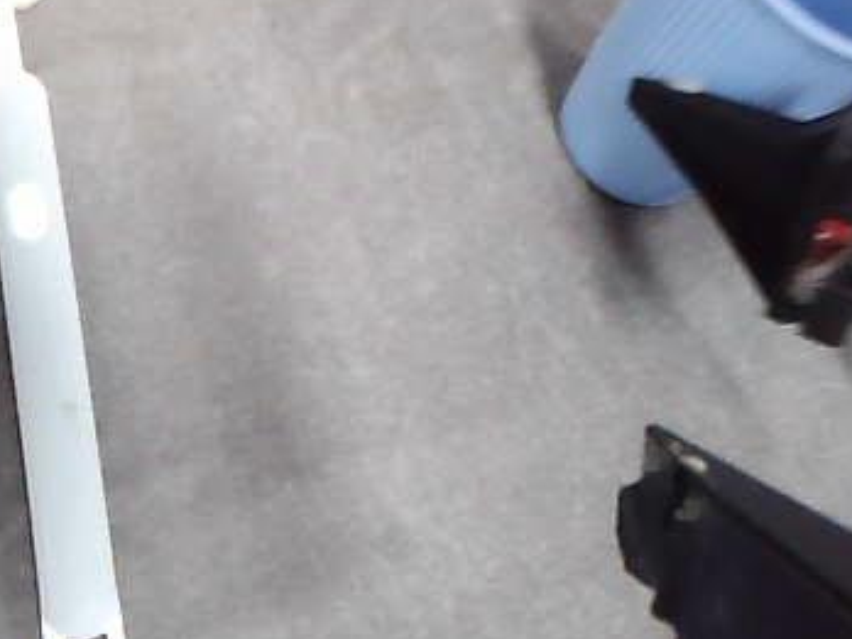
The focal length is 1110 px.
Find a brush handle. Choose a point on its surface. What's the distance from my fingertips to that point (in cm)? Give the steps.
Where the fingertips would meet: pixel (309, 468), depth ≈ 13.3 cm
Brush handle: pixel (77, 583), depth ≈ 27.5 cm
Ahead = object depth − fingertip depth = 27.5 − 13.3 = 14.2 cm
Right of the fingertips ≈ -5.7 cm
Down from the fingertips ≈ 5.7 cm
Straight-line distance = √(ahead² + right² + down²) = √(14.2² + (-5.7)² + 5.7²) = 16.3 cm
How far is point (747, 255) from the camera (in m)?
0.315
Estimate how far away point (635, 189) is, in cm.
37.6
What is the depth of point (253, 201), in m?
0.346
